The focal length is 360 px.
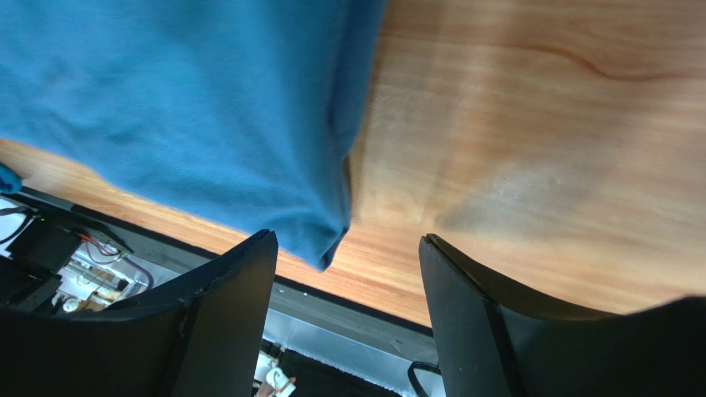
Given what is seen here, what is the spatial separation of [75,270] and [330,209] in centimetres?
148.7

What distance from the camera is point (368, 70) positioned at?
96 mm

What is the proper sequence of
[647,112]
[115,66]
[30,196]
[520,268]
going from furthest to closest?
[30,196], [520,268], [115,66], [647,112]

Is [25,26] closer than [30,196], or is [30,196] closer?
[25,26]

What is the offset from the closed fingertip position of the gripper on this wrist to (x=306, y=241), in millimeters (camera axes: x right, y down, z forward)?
(-19, 4, 17)

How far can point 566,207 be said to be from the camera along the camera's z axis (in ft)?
0.375

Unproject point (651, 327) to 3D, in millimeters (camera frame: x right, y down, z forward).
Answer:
(34, 14, 39)

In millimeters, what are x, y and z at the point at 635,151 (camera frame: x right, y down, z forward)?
(72, -12, 88)

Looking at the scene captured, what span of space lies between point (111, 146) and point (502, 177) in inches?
6.54

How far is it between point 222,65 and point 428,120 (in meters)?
0.063

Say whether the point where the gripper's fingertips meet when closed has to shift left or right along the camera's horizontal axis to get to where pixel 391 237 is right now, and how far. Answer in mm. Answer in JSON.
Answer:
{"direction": "right", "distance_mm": 22}

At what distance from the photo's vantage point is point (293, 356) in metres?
1.036

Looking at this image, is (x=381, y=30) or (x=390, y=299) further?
(x=390, y=299)

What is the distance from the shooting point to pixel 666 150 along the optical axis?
85 mm

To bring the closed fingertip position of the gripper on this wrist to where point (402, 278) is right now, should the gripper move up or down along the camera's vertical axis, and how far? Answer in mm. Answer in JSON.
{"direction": "down", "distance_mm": 33}

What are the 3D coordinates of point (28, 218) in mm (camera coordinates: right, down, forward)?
(-419, 28, 461)

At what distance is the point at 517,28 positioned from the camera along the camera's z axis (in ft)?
0.245

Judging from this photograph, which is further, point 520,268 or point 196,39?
point 520,268

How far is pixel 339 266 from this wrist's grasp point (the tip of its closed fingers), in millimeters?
100

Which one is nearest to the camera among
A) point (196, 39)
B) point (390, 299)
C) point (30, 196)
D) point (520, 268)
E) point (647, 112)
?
point (647, 112)

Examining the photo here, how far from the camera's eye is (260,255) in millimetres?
127

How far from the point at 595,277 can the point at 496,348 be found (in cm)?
9.8

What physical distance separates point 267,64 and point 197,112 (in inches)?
1.71

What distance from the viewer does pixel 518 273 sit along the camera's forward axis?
16.2 cm

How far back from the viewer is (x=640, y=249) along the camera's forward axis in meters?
0.118

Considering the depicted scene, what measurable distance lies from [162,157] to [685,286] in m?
0.211

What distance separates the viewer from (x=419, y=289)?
0.224 metres
